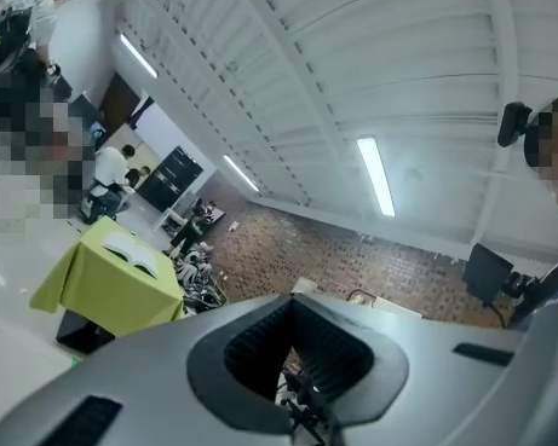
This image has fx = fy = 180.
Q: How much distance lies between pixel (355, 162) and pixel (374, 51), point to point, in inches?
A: 58.0 in
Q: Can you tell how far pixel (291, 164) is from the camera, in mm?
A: 3397 mm
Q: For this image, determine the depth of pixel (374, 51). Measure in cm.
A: 105.0 cm
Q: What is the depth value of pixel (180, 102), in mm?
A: 3618 mm
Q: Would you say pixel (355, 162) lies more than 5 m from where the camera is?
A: no
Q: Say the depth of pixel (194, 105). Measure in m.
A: 3.721 m
